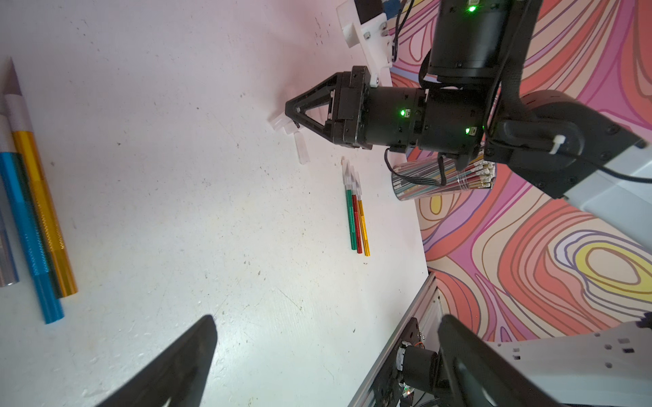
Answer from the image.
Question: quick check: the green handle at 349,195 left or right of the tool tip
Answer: Right

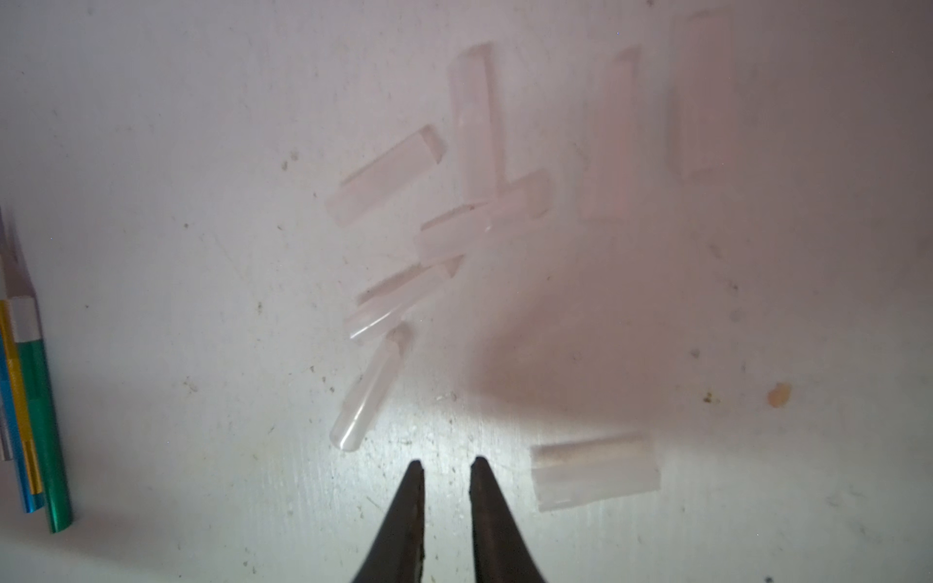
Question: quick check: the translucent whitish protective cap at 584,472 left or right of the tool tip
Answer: Right

